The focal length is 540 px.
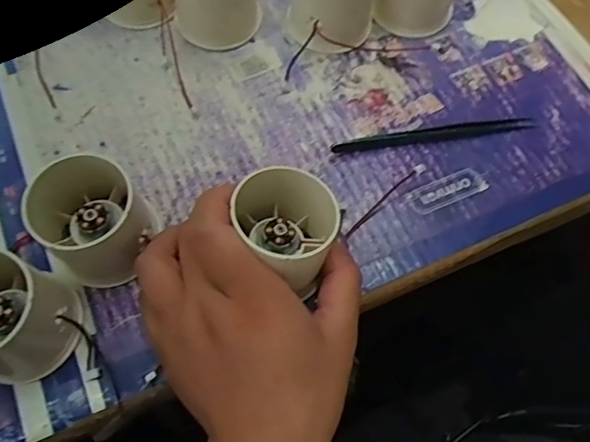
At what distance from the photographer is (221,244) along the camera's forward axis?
232 millimetres

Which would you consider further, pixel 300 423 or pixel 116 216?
pixel 116 216

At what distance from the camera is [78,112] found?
12.91 inches

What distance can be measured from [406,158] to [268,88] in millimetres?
97

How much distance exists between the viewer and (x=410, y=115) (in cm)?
33.3

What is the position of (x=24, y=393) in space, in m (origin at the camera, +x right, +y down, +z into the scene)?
(-0.133, 0.085, 0.263)

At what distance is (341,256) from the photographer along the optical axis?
0.881 ft

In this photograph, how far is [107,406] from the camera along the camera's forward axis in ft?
0.854

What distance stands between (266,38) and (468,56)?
0.441 ft

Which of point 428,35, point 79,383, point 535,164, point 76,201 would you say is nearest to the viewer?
point 79,383

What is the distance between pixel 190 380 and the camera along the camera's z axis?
0.237m

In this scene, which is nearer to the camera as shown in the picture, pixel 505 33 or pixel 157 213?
pixel 157 213

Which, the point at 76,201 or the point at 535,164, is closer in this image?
the point at 76,201

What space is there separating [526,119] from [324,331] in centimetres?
19.4

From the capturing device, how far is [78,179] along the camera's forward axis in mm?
276

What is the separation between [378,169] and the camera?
31.7cm

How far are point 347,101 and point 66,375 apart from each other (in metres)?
0.221

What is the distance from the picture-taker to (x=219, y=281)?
234 millimetres

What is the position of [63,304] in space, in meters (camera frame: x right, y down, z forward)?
(-0.114, 0.041, 0.263)

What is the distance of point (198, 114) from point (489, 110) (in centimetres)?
18.1

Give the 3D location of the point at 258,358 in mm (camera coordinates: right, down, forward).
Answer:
(-15, 57, 222)

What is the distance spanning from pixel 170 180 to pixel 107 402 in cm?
12.4

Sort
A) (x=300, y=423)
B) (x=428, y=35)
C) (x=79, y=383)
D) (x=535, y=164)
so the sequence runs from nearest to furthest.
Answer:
(x=300, y=423)
(x=79, y=383)
(x=535, y=164)
(x=428, y=35)
